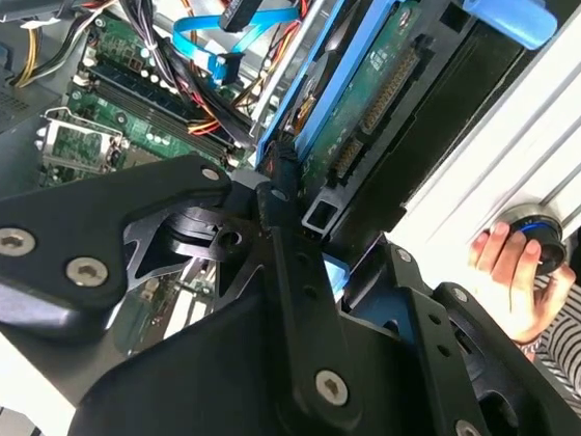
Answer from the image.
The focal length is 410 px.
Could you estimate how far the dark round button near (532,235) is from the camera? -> 0.419 m
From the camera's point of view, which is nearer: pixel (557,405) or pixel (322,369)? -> Pixel (322,369)
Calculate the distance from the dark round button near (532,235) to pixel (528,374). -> 0.376 m
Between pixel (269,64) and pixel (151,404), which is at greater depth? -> Pixel (269,64)
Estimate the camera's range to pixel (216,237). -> 0.110 m
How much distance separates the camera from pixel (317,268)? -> 0.090 m
